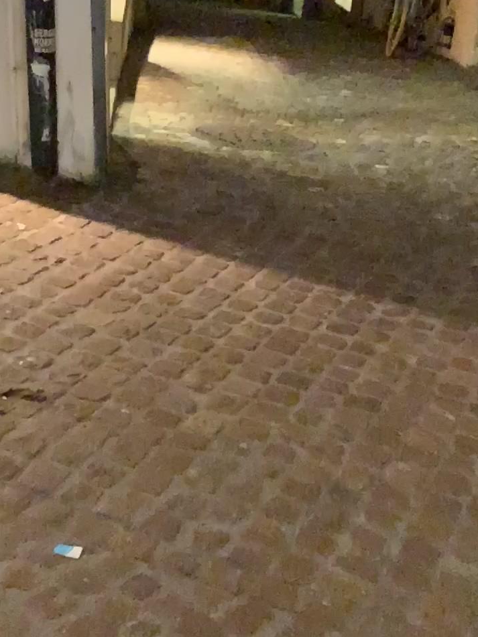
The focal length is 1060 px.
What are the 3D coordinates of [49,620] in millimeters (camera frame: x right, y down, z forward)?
(-356, 566, 1956)

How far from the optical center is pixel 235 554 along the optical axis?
2.24 metres

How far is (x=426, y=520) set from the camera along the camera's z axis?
2466 millimetres

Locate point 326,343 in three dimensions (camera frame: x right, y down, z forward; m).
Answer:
(0.27, 0.08, 3.27)

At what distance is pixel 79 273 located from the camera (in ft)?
11.6

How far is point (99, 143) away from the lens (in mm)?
4586

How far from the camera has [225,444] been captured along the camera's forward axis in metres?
2.66

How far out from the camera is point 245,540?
7.55 feet

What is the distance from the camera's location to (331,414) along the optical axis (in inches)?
113

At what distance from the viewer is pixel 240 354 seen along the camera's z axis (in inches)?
123

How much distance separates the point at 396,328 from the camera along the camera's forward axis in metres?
3.44
